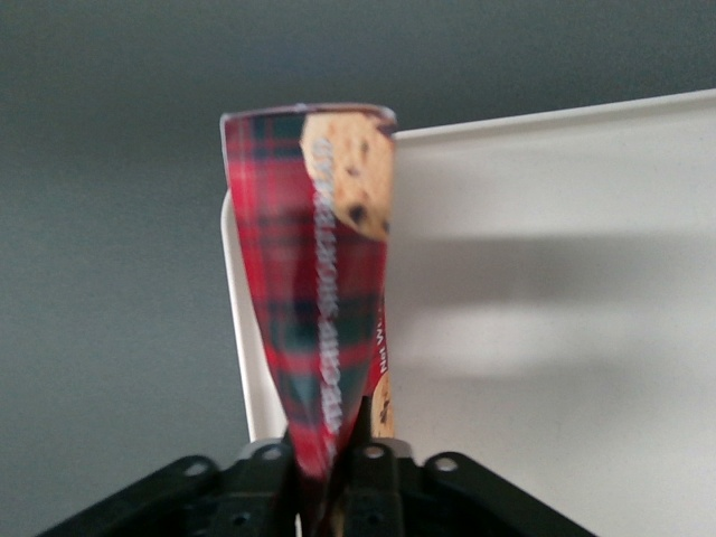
Question: 90 millimeters — is the surface at (643,226) closer than that to the camera?
Answer: No.

Question: Does this frame include the tray?
Answer: Yes.

